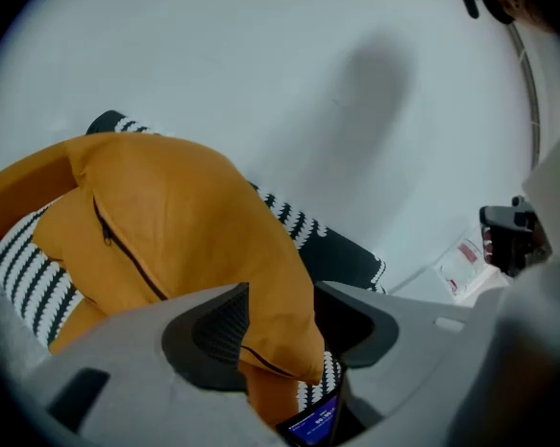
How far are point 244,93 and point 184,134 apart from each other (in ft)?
0.78

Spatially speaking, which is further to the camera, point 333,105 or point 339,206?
point 339,206

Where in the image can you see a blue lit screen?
(313, 423)

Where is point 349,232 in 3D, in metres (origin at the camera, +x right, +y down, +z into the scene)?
(0.308, 0.044, 0.608)

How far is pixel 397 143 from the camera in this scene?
38.3 centimetres

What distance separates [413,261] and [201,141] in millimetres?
1327

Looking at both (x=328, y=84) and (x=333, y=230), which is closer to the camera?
(x=328, y=84)

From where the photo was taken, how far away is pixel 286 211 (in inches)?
19.88

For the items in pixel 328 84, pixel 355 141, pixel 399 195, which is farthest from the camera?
pixel 399 195

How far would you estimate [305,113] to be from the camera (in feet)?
1.16

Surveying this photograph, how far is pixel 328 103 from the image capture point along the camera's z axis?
0.33m

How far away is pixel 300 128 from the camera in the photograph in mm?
380

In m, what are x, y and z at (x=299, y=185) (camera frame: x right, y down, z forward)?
(0.067, -0.133, 0.490)

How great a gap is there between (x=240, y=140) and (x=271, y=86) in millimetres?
186

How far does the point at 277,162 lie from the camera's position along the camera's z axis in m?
0.44

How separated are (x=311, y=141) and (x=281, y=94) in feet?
0.55

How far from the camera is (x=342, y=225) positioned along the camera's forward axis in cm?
58.7

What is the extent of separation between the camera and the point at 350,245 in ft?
2.03

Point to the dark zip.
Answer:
(137, 268)
